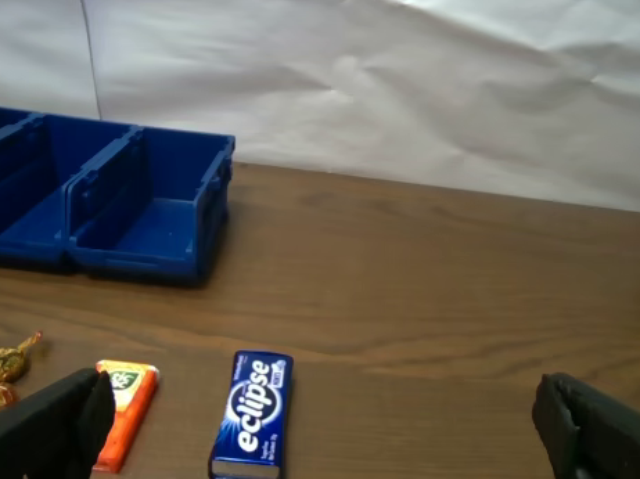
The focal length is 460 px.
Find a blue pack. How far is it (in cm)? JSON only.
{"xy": [250, 445], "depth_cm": 24.2}
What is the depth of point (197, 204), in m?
0.35
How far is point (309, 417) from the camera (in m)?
0.29
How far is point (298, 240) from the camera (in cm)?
46.9
